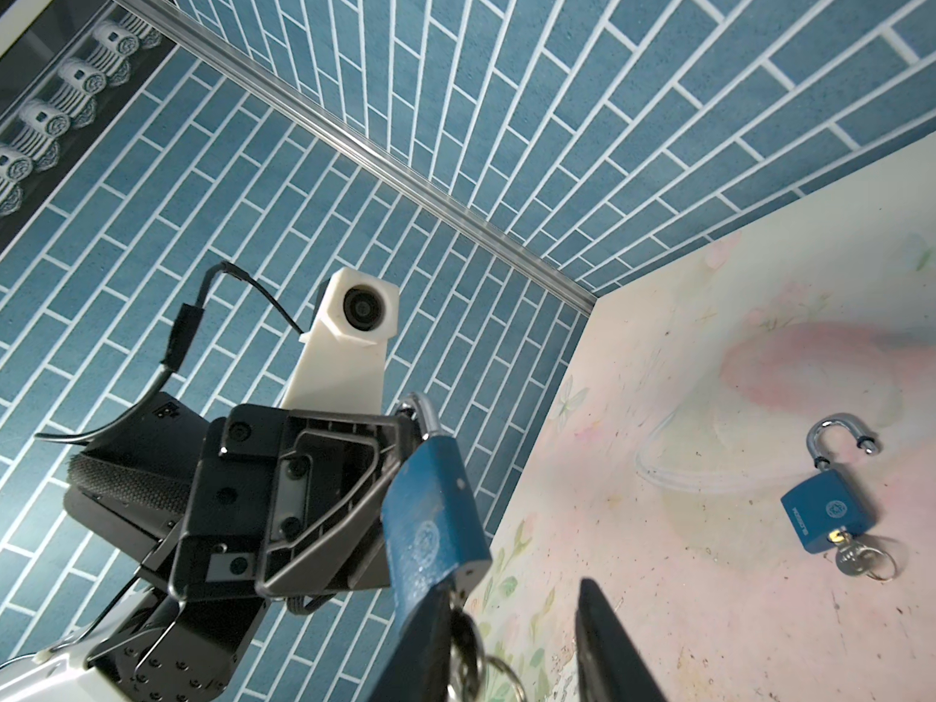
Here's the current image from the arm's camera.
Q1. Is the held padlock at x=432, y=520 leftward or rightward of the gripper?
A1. Left, I think.

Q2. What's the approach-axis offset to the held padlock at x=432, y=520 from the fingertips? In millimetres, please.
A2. Looks like 9 millimetres.

